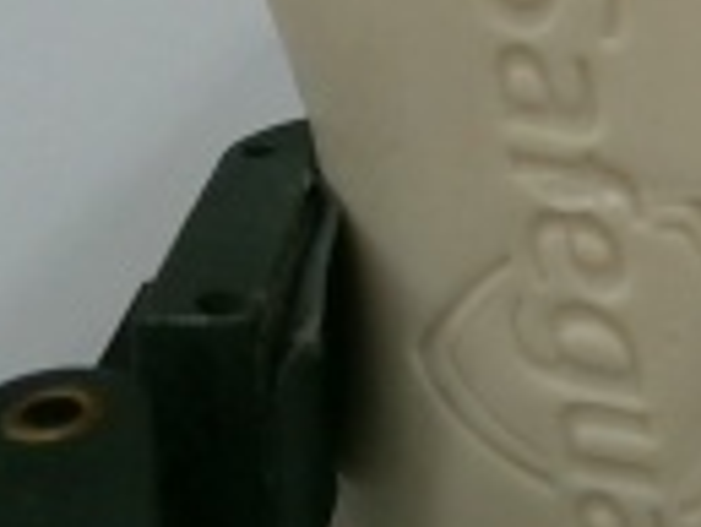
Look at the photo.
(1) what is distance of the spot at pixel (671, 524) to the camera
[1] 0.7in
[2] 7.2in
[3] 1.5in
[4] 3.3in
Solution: [4] 3.3in
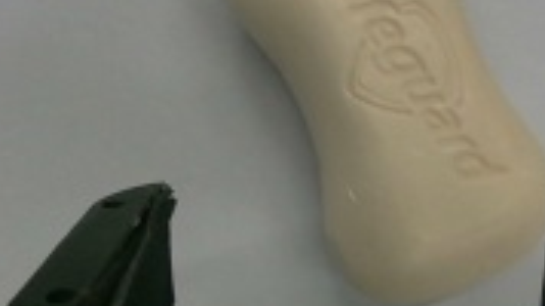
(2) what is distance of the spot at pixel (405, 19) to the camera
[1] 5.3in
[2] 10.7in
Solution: [1] 5.3in
